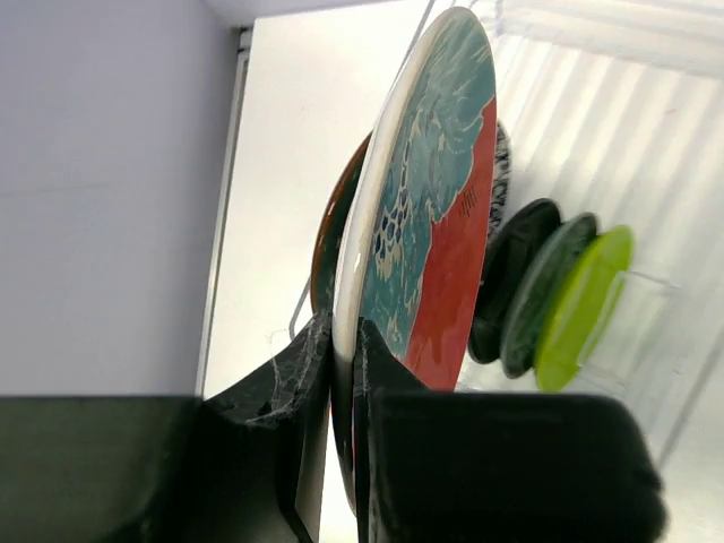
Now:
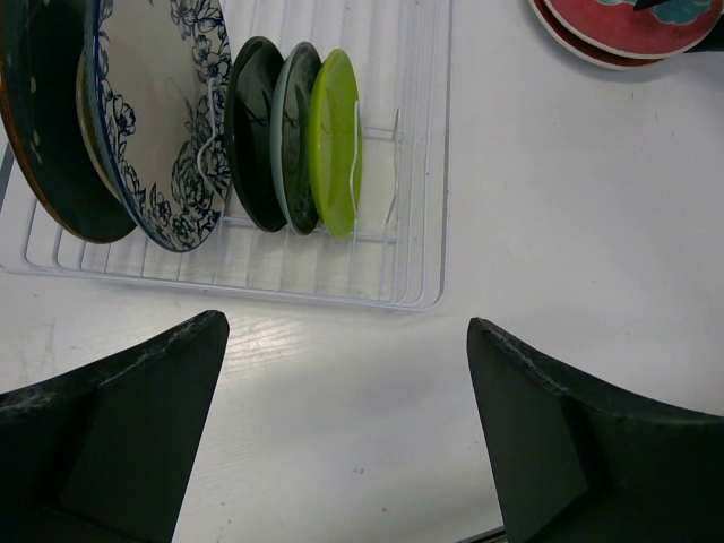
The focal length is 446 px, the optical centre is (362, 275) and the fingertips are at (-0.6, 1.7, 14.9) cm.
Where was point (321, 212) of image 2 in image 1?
[538, 362]
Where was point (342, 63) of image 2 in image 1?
[620, 241]
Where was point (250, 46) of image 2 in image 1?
[533, 206]
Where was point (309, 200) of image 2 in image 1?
[529, 349]
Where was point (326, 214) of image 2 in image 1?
[543, 365]
